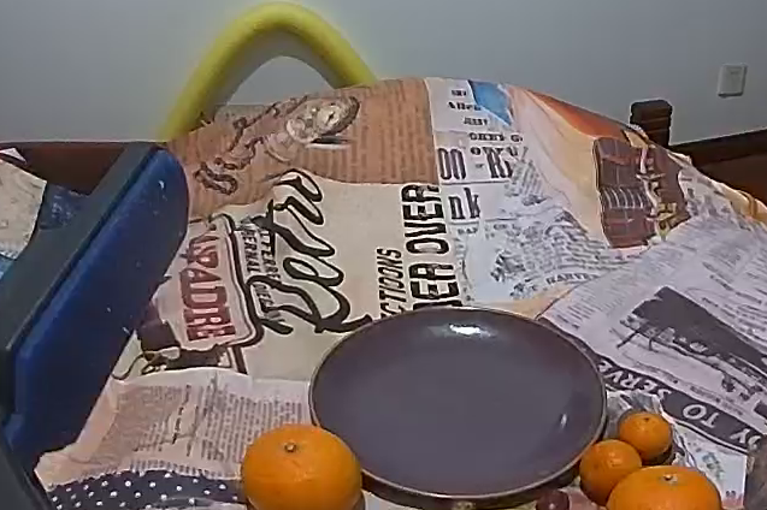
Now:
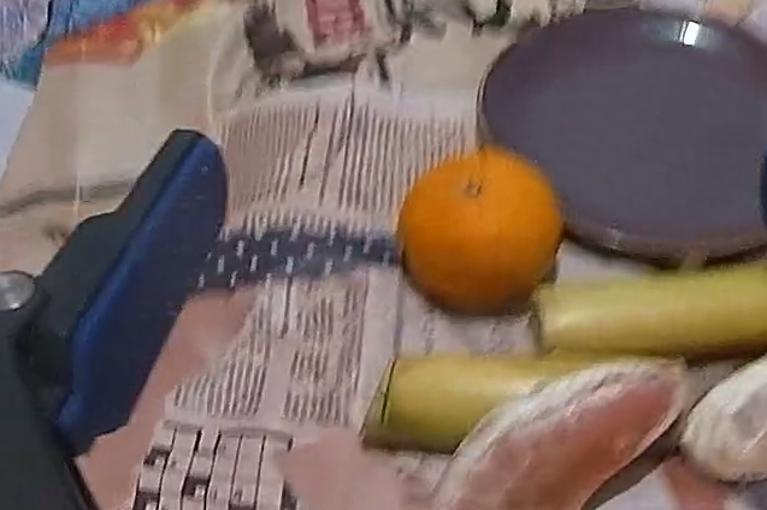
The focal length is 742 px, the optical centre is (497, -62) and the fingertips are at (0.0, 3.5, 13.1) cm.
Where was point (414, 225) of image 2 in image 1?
[249, 472]
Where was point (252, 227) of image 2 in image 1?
[136, 469]
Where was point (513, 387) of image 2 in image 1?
out of view
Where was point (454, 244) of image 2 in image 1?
[276, 486]
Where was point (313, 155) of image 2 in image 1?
[183, 421]
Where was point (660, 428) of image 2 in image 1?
out of view
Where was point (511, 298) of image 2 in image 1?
out of view
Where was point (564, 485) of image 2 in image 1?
out of view
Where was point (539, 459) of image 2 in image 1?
out of view
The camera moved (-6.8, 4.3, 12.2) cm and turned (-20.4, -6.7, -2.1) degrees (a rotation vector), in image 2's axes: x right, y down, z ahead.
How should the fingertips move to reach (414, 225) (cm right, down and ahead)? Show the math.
Match in image 1: (249, 472)
Lens distortion: too large to triangulate
Depth ≈ 27.9 cm
Right of the camera ≈ -3.3 cm
Down from the camera ≈ 11.5 cm
From the fingertips = (right, down, depth) - fingertips = (-3.3, 11.5, 27.9) - (0.0, 3.5, 13.1) = (-3.3, 8.0, 14.8) cm
Is that point where the fingertips would close? no
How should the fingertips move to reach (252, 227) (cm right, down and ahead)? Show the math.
Match in image 1: (136, 469)
Lens distortion: too large to triangulate
Depth ≈ 30.4 cm
Right of the camera ≈ -11.1 cm
Down from the camera ≈ 13.1 cm
From the fingertips = (right, down, depth) - fingertips = (-11.1, 13.1, 30.4) - (0.0, 3.5, 13.1) = (-11.1, 9.6, 17.3) cm
Is that point where the fingertips would close? no
